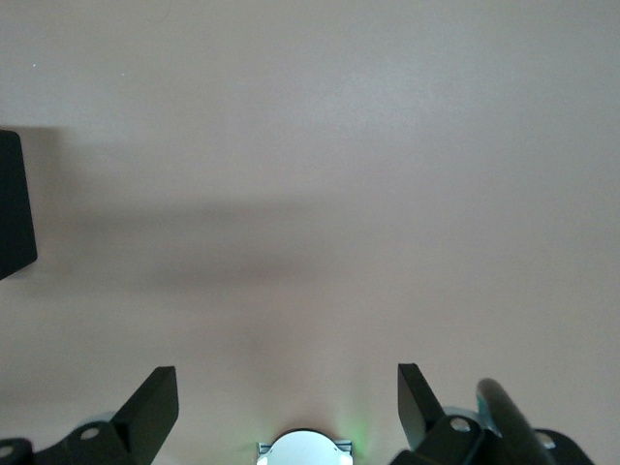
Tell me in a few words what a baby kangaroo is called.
A joey
What depth does the camera see pixel column 124, row 242 at?
649 mm.
Say the depth of pixel column 530, row 419.
713 mm.
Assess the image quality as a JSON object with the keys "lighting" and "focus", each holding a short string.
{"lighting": "dim and uneven, with soft shadows", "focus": "slightly soft"}
What's the distance from my viewpoint to pixel column 176, row 38?
566 mm.
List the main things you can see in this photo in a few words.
Black gripper fingers, pale rounded part, dark object, plain grey surface
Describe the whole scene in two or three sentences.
A plain, greyish surface fills most of the view, with soft shadows across its left side. Black gripper parts reach in from the bottom corners, with a pale rounded part and a faint green glow between them. A dark, straight-edged object is partly visible at the left edge.
Distance of the point at column 14, row 208 from camera < 200 mm? Answer yes or no.
No.
